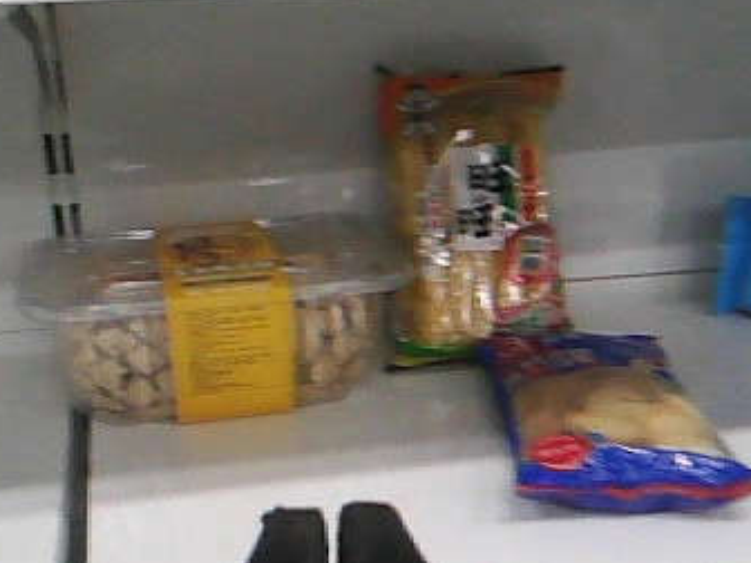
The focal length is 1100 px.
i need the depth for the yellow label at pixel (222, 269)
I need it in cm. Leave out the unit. 66.1
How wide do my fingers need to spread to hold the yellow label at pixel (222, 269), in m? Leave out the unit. 0.073
